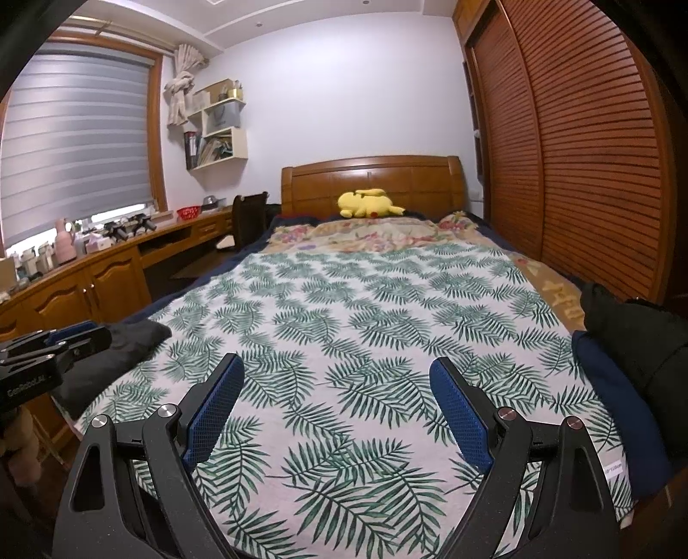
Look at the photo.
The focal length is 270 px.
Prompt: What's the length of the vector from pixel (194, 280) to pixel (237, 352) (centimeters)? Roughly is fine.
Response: ~110 centimeters

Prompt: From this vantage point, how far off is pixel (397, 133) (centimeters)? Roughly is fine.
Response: ~182 centimeters

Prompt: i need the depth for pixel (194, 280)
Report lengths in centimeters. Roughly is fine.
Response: ~141 centimeters

